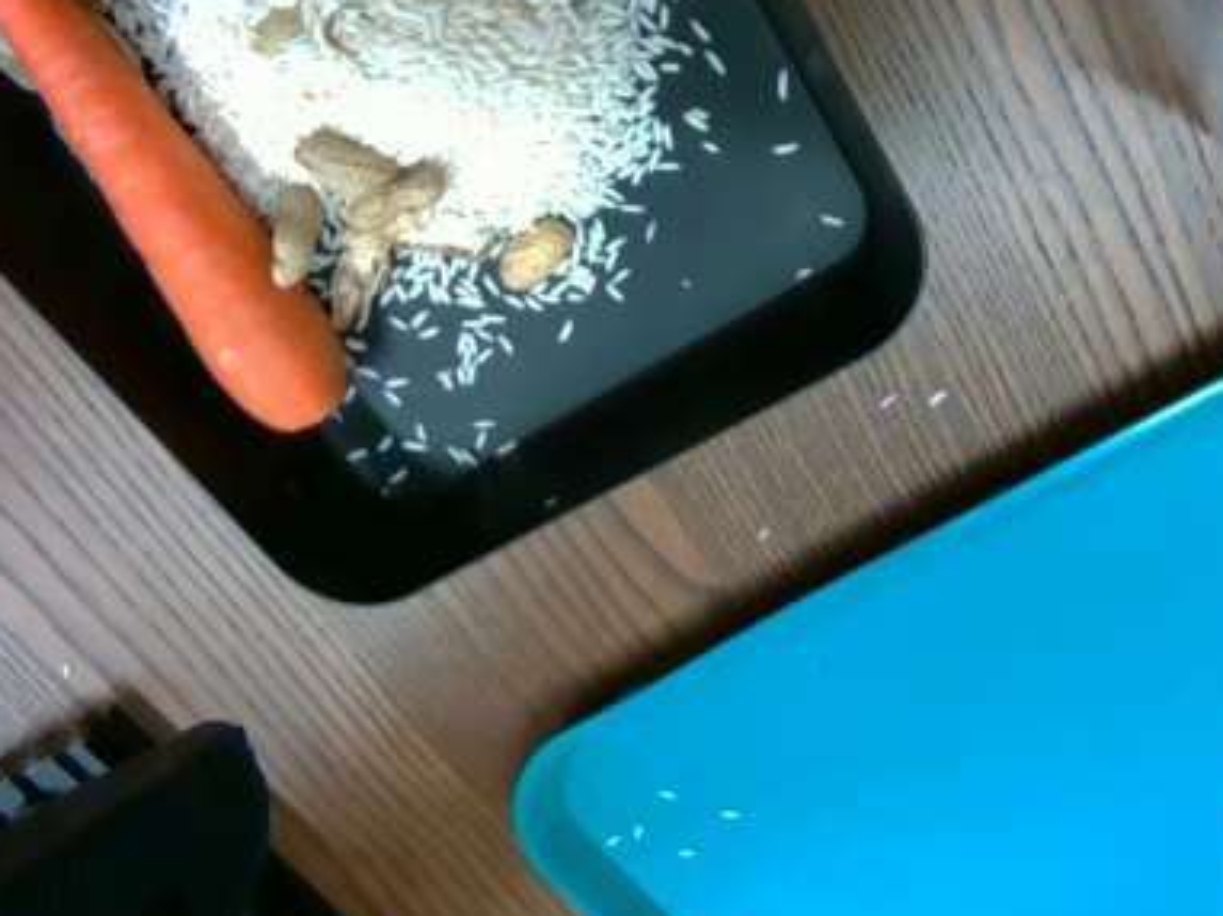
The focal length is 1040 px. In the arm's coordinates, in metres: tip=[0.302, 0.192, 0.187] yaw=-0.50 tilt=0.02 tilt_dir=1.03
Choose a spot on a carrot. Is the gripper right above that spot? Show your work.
Carrot: pixel (254, 325)
Where the gripper would land: (757, 224)
Gap right in the picture ≈ -0.124 m
Gap up in the picture ≈ -0.020 m
Picture right, in the arm's axes = (cos(yaw), sin(yaw)) = (cos(-0.50), sin(-0.50)) = (0.878, -0.479)
Picture up, in the arm's axes = (-sin(yaw), cos(yaw)) = (0.479, 0.878)
Move = gap right × picture right + gap up × picture up = -0.124 × (0.878, -0.479) + (-0.020) × (0.479, 0.878) = (-0.118, 0.042) m
Goal = tip + move = (0.302, 0.192) + (-0.118, 0.042) = (0.184, 0.234) m
Length of the move = √((-0.118)² + 0.042²) = 0.125 m
Lined up (within 0.02 m)? 0.125 ≥ 0.02, so no
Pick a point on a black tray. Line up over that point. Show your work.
Black tray: pixel (766, 293)
Where the gripper would land: (757, 224)
Gap right in the picture ≈ 0.002 m
Gap up in the picture ≈ -0.019 m
Picture right, in the arm's axes = (cos(yaw), sin(yaw)) = (cos(-0.50), sin(-0.50)) = (0.878, -0.479)
Picture up, in the arm's axes = (-sin(yaw), cos(yaw)) = (0.479, 0.878)
Move = gap right × picture right + gap up × picture up = 0.002 × (0.878, -0.479) + (-0.019) × (0.479, 0.878) = (-0.007, -0.018) m
Goal = tip + move = (0.302, 0.192) + (-0.007, -0.018) = (0.295, 0.174) m
Length of the move = √((-0.007)² + (-0.018)²) = 0.019 m
Already lined up (within 0.02 m)? 0.019 < 0.02, so yes
